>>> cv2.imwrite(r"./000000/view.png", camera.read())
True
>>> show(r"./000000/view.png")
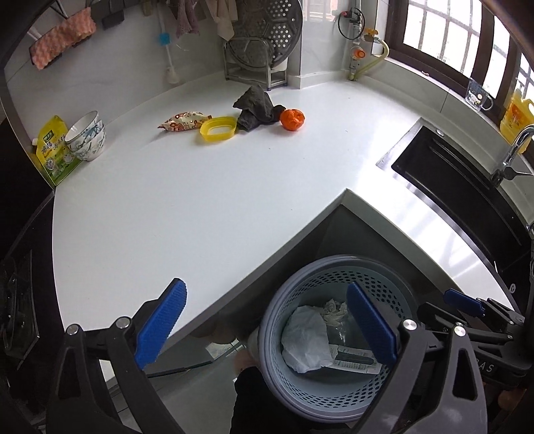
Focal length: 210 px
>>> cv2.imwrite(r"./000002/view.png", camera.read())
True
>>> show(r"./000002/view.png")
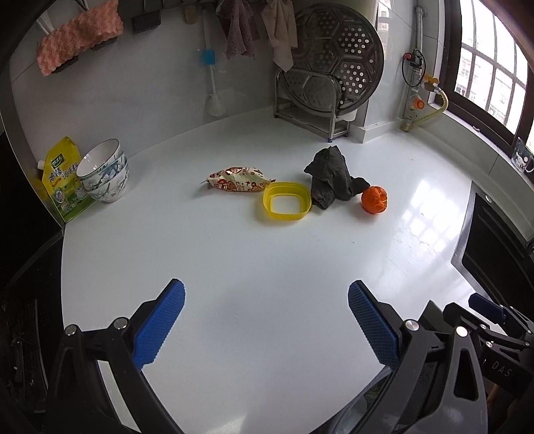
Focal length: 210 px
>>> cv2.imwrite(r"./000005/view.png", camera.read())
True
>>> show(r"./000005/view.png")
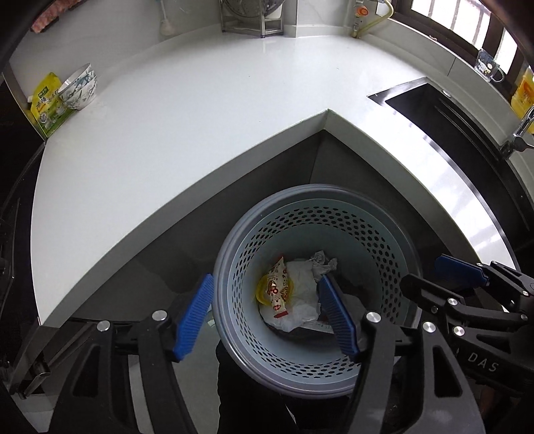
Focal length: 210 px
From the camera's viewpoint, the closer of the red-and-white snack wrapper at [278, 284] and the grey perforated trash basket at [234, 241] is the grey perforated trash basket.
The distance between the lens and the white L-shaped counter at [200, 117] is 222 mm.
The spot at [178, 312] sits 79 mm from the camera.
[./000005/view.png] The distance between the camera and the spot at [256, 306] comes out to 396 mm.
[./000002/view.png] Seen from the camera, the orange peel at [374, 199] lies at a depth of 279 mm.
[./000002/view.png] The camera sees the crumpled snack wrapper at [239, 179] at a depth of 327 mm.
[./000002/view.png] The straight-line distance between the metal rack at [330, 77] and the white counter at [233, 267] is 431 mm.
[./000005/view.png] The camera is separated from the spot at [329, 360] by 247 mm.
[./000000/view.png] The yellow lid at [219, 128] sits 381 mm from the camera.
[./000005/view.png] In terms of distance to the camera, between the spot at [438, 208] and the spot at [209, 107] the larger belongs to the spot at [209, 107].
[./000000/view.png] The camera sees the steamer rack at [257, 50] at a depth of 425 mm.
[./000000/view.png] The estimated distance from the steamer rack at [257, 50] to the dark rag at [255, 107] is 275 mm.
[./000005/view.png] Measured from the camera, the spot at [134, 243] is 174 mm away.
